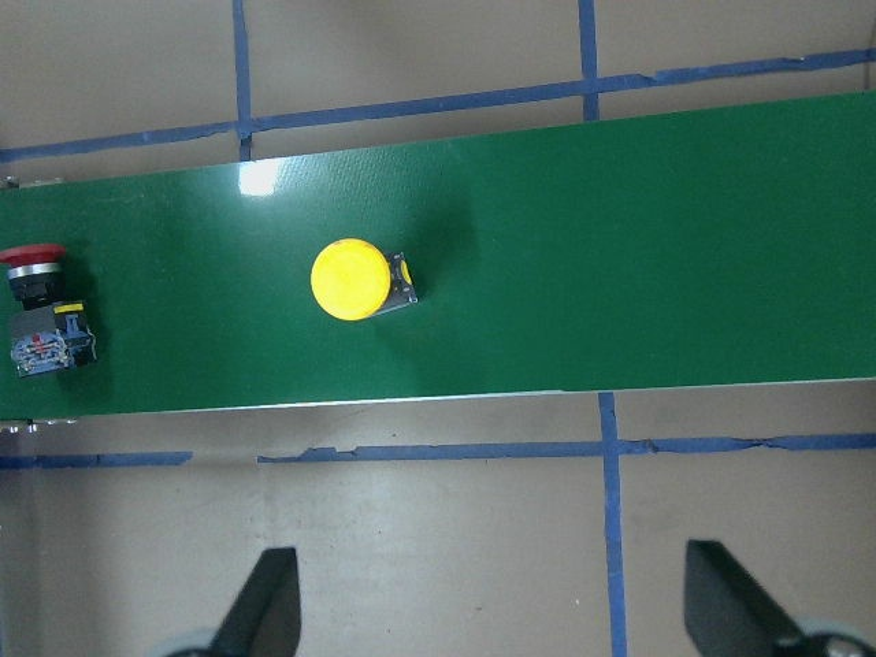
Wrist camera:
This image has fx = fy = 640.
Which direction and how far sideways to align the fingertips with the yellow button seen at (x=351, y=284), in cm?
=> left: 6 cm
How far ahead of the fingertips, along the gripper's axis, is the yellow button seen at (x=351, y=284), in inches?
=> approximately 6 in
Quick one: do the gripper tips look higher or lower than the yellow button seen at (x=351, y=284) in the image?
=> lower
